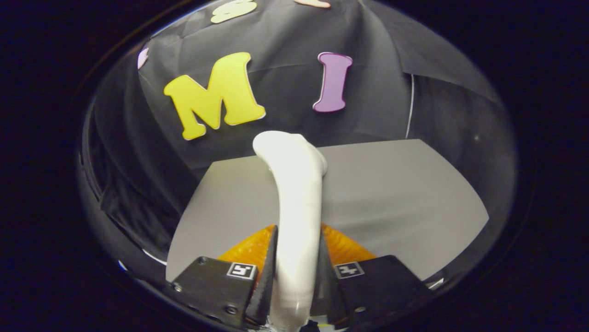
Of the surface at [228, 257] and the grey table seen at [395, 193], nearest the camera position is the surface at [228, 257].
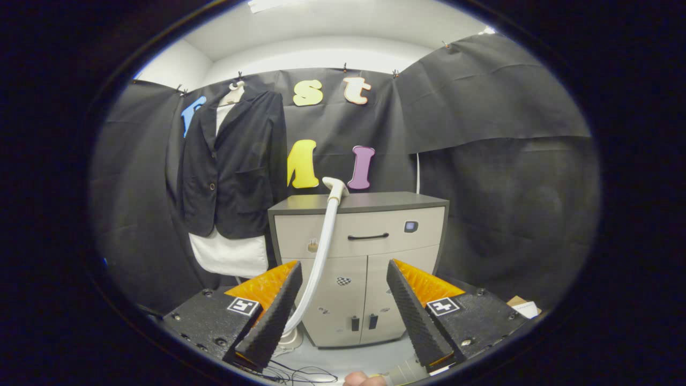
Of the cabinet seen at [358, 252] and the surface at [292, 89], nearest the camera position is the cabinet seen at [358, 252].
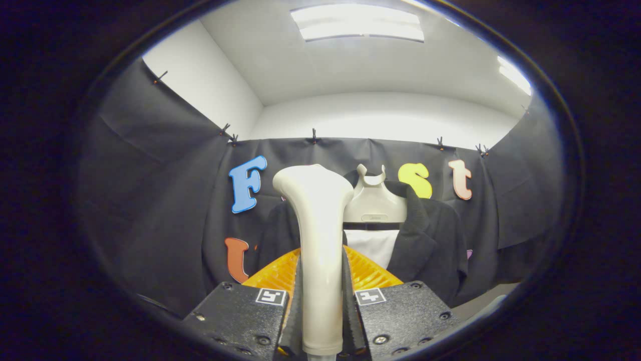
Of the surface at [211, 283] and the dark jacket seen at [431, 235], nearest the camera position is the dark jacket seen at [431, 235].
